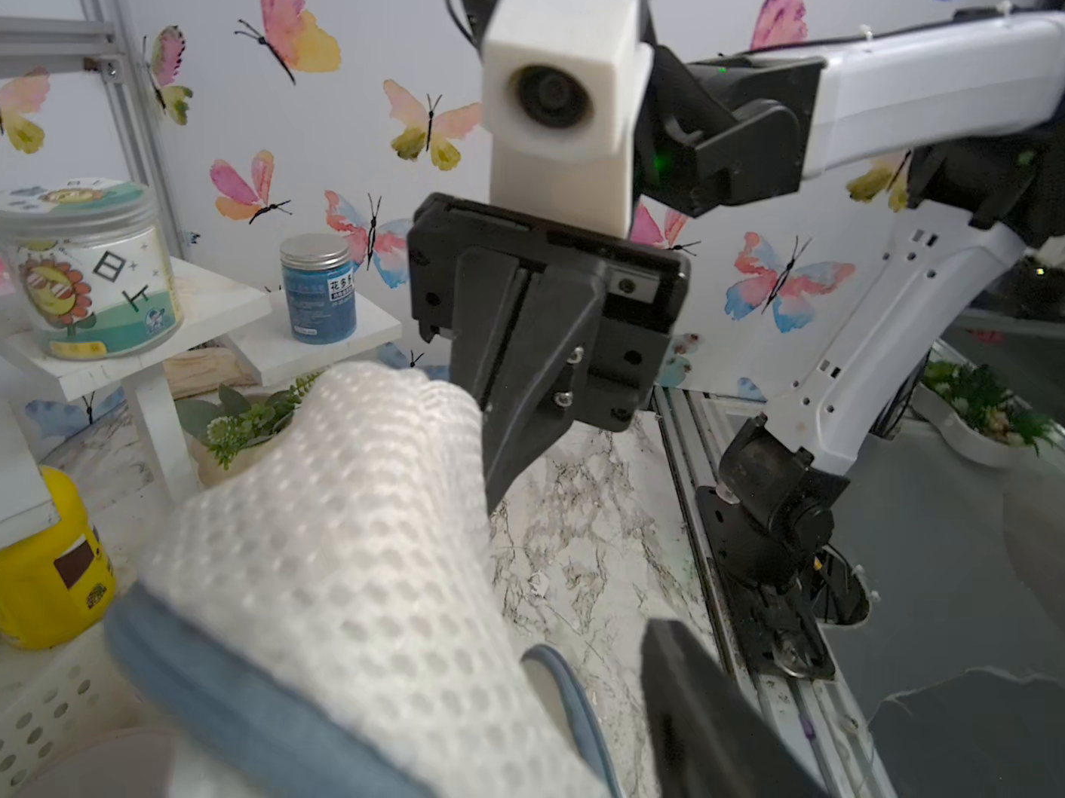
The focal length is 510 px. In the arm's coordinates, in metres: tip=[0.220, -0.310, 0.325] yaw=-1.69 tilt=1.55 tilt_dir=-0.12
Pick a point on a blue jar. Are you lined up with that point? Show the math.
Blue jar: at (316, 253)
Going straight down, the gripper lands: below the picture
Offset right in the picture ≈ -0.164 m
Offset up in the picture ≈ 0.390 m
Picture right, in the arm's axes = (cos(yaw), sin(yaw)) = (cos(-1.69), sin(-1.69)) = (-0.119, -0.993)
Picture up, in the arm's axes = (-sin(yaw), cos(yaw)) = (0.993, -0.119)
Move = offset right × picture right + offset up × picture up = -0.164 × (-0.119, -0.993) + 0.390 × (0.993, -0.119) = (0.407, 0.116) m
New position = tip + move = (0.220, -0.310) + (0.407, 0.116) = (0.627, -0.194) m
Length of the move = √(0.407² + 0.116²) = 0.423 m
Lined up (within 0.02 m)? 0.423 ≥ 0.02, so no
